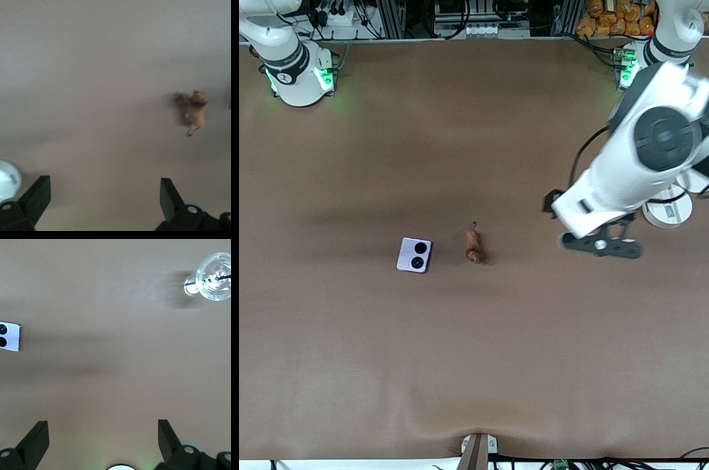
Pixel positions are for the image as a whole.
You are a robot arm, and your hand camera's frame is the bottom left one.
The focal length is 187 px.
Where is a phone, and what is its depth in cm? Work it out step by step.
Location: (8, 335)
Edge pixels: (7, 349), (8, 322)
Span in pixels = sqrt((8 - 7)^2 + (349 - 322)^2) = 27 px
Actual span: about 8.5 cm
Distance = focal length * actual span / span in pixels = 187 * 8.5 / 27 = 58.9 cm
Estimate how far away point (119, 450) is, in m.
0.666
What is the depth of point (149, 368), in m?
0.592
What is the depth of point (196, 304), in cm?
54.2
